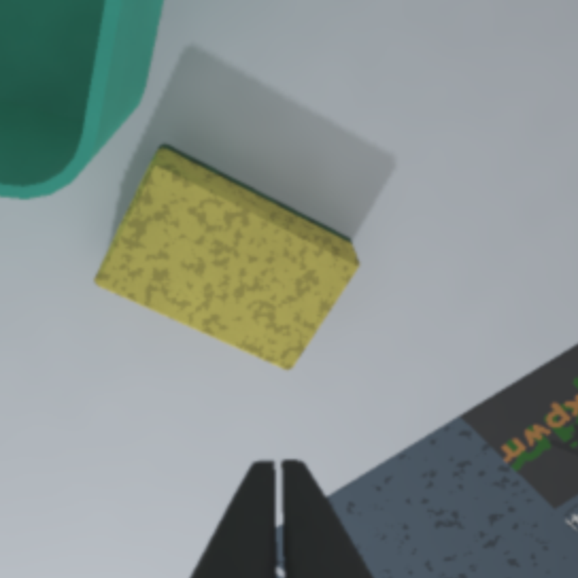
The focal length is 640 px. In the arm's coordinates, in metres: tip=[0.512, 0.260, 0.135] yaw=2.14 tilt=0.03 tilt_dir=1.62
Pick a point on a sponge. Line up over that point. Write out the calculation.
Sponge: pixel (226, 260)
Going straight down, the gripper lands at: (266, 239)
Offset right in the image ≈ -0.014 m
Offset up in the image ≈ -0.007 m
Image right, in the arm's axes = (cos(yaw), sin(yaw)) = (cos(2.14), sin(2.14)) = (-0.539, 0.842)
Image up, in the arm's axes = (-sin(yaw), cos(yaw)) = (-0.842, -0.539)
Move = offset right · image right + offset up · image up = -0.014 · (-0.539, 0.842) + (-0.007) · (-0.842, -0.539) = (0.013, -0.008) m
Target = tip + move = (0.512, 0.260) + (0.013, -0.008) = (0.525, 0.252) m
Distance to move = √(0.013² + (-0.008)²) = 0.015 m
Lined up to begin with (within 0.02 m)? 0.015 < 0.02, so yes
